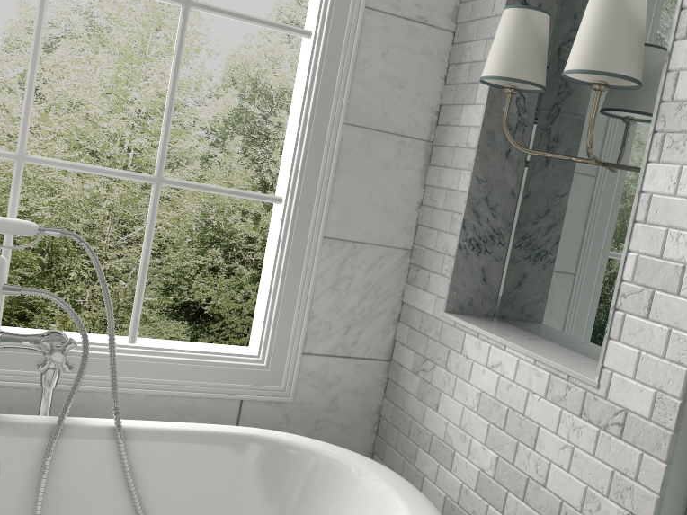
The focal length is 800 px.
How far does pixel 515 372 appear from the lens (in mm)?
2091

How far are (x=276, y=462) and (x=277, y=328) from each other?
0.46 m

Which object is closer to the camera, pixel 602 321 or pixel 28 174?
pixel 602 321

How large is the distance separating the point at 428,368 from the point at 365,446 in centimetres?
43

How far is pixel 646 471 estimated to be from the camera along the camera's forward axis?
165 cm

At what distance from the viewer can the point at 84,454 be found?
6.81 ft

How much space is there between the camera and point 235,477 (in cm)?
222

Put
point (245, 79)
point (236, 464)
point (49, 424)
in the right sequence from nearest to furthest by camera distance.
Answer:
point (49, 424) < point (236, 464) < point (245, 79)

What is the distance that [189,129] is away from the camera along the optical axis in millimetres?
7379

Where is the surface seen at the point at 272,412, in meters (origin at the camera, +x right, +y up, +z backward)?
(-0.23, -0.50, -2.58)

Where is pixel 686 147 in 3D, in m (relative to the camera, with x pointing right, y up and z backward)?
(0.72, 0.23, -1.66)

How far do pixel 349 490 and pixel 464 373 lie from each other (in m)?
0.47

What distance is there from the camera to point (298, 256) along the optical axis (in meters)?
2.53

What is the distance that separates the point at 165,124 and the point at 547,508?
1.47 meters

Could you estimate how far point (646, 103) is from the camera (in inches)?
80.0

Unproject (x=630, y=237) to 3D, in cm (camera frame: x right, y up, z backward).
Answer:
(64, 4, -177)

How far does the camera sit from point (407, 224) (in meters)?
2.66

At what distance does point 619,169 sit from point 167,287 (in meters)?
5.98

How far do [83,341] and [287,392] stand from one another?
2.38 ft

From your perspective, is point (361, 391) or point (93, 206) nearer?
point (361, 391)

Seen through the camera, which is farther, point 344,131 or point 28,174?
point 28,174

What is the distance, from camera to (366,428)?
2728 mm

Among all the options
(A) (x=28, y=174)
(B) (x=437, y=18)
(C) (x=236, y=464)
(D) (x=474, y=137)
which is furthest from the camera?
(A) (x=28, y=174)
